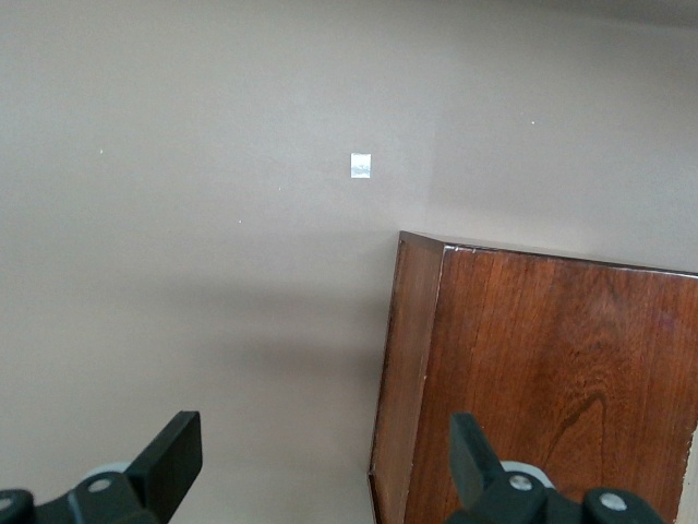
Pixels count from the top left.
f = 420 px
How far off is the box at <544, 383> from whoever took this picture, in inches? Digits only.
14.2
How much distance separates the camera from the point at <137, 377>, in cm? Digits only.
54.0
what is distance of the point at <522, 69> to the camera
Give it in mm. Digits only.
528
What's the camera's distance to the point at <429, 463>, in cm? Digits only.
36.0
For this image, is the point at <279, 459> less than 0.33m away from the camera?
no
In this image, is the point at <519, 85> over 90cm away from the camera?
no
